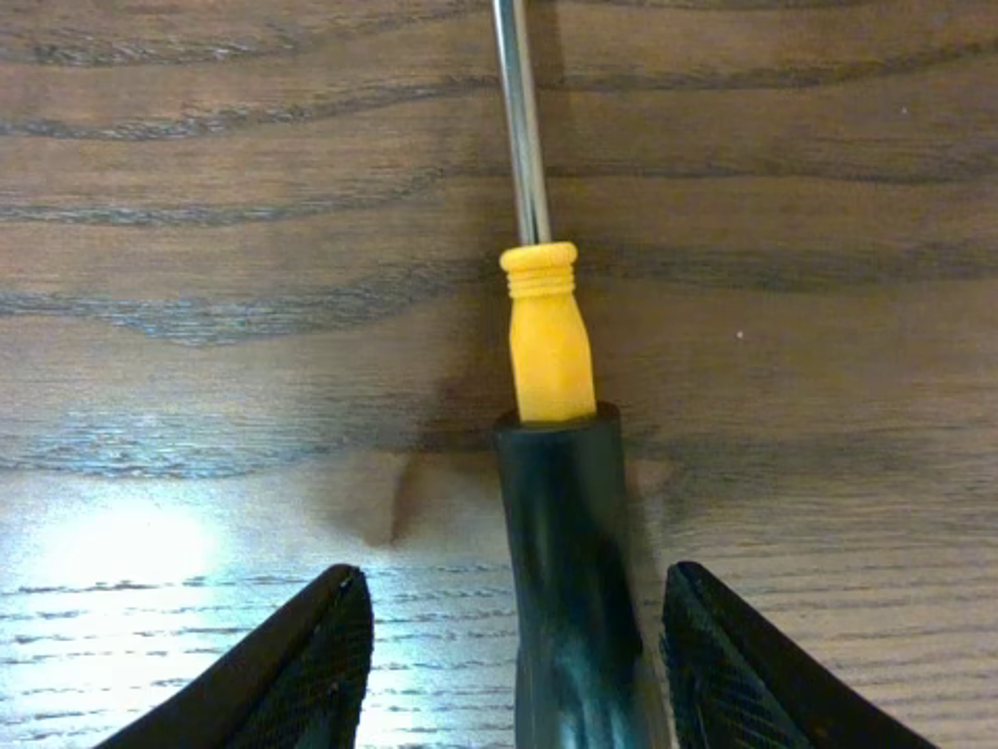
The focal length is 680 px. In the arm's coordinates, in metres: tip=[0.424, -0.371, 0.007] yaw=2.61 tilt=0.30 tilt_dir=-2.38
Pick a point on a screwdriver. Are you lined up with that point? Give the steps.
Screwdriver: pixel (587, 695)
Spot straight below the gripper: (497, 574)
Error right in the picture: about 0.011 m
Error up in the picture: about -0.010 m
Picture right, in the arm's axes = (cos(yaw), sin(yaw)) = (cos(2.61), sin(2.61)) = (-0.862, 0.507)
Picture up, in the arm's axes = (-sin(yaw), cos(yaw)) = (-0.507, -0.862)
Move = error right * picture right + error up * picture up = 0.011 * (-0.862, 0.507) + (-0.010) * (-0.507, -0.862) = (-0.004, 0.014) m
Goal = tip + move = (0.424, -0.371) + (-0.004, 0.014) = (0.420, -0.357) m
Length of the move = sqrt((-0.004)^2 + 0.014^2) = 0.015 m
Lined up (within 0.02 m)? 0.015 < 0.02, so yes
